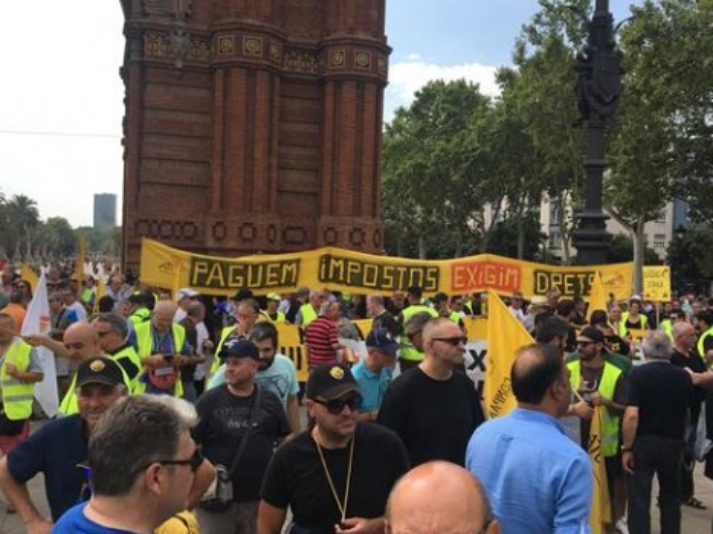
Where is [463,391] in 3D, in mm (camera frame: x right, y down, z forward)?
(659, 767, 4691)

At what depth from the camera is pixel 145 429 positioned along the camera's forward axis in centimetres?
242

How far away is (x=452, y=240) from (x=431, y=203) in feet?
64.7

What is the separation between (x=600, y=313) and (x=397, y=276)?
3394 mm

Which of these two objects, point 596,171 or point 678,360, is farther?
point 596,171

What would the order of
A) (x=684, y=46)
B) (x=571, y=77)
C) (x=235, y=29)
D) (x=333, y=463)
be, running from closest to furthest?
(x=333, y=463) < (x=235, y=29) < (x=684, y=46) < (x=571, y=77)

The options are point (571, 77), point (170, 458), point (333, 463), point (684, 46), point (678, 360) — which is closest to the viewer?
point (170, 458)

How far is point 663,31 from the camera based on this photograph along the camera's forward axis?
98.5 feet

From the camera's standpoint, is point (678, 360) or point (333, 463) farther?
point (678, 360)

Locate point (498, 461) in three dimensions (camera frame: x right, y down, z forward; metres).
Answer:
(0.57, 0.79, 3.07)

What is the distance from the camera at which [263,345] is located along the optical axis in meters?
5.78

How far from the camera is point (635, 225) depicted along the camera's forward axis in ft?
140

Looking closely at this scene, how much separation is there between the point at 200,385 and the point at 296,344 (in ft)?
4.72

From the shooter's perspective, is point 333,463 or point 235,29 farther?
point 235,29

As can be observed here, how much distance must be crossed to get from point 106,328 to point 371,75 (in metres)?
14.2

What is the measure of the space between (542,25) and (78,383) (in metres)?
38.1

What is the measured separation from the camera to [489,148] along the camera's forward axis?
163ft

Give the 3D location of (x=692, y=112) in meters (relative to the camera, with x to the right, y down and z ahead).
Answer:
(14.28, -6.59, 32.09)

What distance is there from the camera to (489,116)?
48.7 meters

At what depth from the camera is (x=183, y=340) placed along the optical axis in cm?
811

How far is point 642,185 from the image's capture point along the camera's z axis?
34.9 meters

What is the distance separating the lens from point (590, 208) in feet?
34.5

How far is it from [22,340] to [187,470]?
5.27 metres
